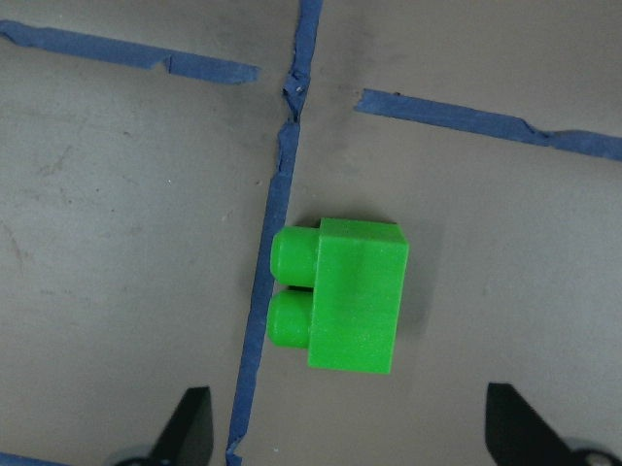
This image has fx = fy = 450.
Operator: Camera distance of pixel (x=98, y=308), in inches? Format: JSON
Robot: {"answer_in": 9.2}
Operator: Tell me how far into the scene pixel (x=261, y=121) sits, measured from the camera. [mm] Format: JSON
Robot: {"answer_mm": 204}
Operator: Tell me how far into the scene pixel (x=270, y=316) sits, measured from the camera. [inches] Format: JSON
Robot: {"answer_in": 8.1}
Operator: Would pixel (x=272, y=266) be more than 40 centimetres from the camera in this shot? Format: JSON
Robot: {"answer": false}
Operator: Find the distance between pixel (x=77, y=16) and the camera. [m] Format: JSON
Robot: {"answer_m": 0.194}
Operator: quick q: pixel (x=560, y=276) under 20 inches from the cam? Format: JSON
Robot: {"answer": true}
